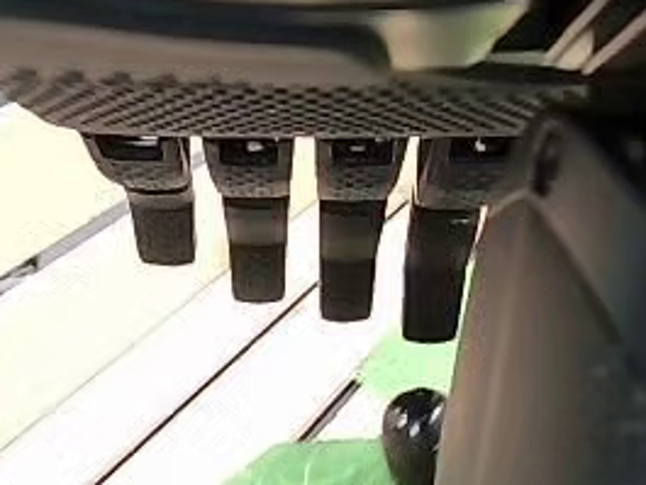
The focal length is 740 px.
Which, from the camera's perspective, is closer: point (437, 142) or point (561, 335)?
point (561, 335)

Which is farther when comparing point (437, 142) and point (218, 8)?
point (437, 142)

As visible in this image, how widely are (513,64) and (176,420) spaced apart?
0.834 ft

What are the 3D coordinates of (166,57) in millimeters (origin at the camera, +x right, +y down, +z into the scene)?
(-13, -15, 63)

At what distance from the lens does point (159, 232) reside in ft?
0.468

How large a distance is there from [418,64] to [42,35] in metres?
0.030

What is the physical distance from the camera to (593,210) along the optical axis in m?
0.054

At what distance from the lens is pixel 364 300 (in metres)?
0.154

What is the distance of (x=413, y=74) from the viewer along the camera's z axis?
68mm

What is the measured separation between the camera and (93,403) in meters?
0.319

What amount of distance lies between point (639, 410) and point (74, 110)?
2.57 inches

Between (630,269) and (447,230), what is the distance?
8.8 centimetres

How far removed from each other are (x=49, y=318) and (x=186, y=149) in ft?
0.736

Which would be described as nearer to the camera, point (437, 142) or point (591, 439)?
point (591, 439)

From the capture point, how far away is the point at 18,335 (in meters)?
0.320

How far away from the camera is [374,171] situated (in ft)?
0.409

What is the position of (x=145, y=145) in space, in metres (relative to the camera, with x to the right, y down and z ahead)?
(-0.028, -0.015, 0.119)

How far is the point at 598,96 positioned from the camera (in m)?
0.065

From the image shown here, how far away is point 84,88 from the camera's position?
78 mm

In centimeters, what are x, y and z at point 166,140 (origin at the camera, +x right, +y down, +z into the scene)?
(-2.4, -1.5, 11.7)
